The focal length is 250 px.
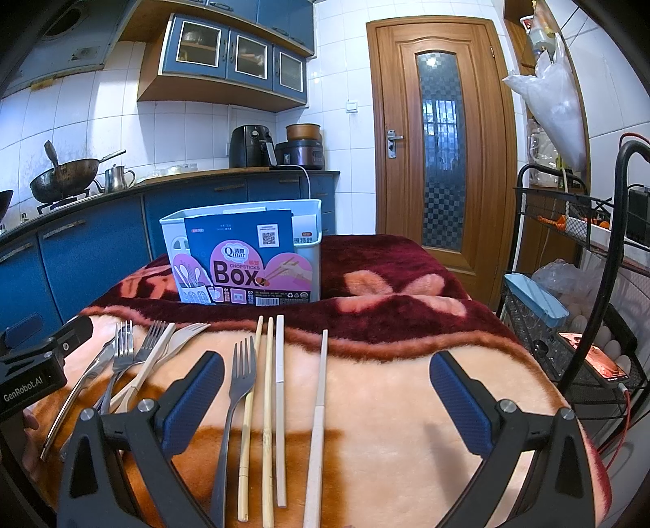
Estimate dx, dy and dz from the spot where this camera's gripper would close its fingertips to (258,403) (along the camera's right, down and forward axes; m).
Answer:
(-0.046, 0.044, 0.018)

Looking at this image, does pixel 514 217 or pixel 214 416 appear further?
pixel 514 217

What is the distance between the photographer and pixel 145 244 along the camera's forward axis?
2.105 feet

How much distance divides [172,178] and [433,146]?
4.350ft

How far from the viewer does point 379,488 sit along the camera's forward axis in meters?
0.089

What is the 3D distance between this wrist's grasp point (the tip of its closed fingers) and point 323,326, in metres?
0.101

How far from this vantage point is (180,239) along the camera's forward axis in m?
0.247

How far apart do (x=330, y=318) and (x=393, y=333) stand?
0.063m

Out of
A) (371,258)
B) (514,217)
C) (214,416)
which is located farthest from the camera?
(514,217)

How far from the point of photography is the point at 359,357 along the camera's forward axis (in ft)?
0.616

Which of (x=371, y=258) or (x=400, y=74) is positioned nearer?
(x=371, y=258)

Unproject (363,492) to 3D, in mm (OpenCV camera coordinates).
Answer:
(19, 103, 88)

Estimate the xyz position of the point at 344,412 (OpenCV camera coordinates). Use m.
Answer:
(0.012, 0.081, 0.139)

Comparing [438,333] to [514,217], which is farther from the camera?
[514,217]

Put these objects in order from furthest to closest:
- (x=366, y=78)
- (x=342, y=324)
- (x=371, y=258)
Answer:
1. (x=366, y=78)
2. (x=371, y=258)
3. (x=342, y=324)

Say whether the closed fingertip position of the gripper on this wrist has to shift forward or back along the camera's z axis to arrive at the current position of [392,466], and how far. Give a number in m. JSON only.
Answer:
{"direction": "back", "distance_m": 0.029}

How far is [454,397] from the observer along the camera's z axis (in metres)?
0.080

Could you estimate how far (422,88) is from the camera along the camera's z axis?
3.480 ft

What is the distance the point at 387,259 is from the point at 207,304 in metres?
0.278

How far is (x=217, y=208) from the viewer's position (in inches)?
11.43

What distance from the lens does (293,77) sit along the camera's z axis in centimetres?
124.3

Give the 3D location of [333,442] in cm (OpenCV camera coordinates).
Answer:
(0.4, 9.0, 11.8)

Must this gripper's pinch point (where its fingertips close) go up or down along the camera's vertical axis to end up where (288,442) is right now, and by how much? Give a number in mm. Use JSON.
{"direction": "down", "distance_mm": 54}

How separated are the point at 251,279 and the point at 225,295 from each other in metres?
0.042

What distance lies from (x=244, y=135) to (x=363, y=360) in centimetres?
133.3

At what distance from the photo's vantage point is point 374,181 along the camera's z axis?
4.791 ft

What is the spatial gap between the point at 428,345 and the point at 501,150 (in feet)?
4.661
